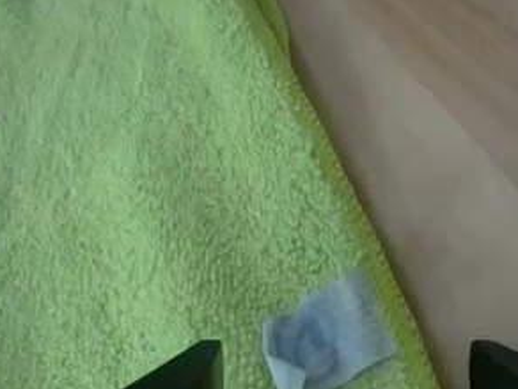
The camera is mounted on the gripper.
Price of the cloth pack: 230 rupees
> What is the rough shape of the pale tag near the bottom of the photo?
Roughly rectangular
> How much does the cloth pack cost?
230 rupees
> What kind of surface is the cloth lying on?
It is lying on a light brown, wood-like surface.
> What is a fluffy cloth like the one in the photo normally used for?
Wiping and drying things
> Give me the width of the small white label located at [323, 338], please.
2.7 cm
